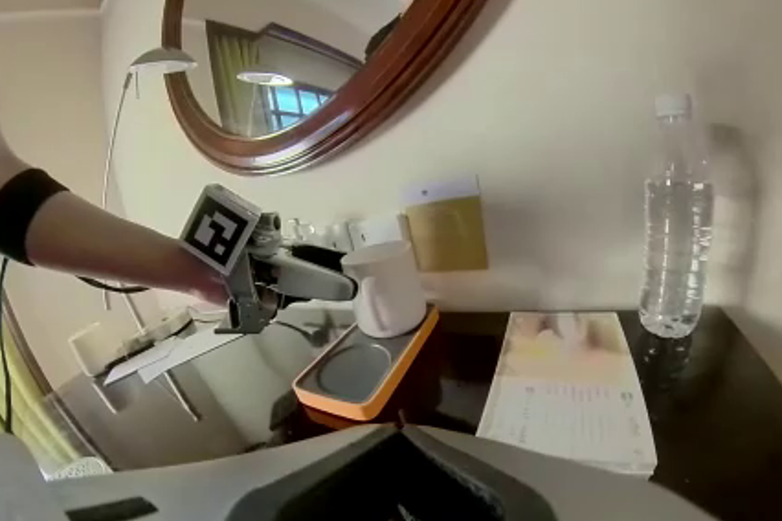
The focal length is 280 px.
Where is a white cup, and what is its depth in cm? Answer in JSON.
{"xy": [388, 305], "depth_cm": 28.9}
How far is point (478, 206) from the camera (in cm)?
32.0
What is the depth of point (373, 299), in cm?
28.8
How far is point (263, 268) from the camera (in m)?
0.267
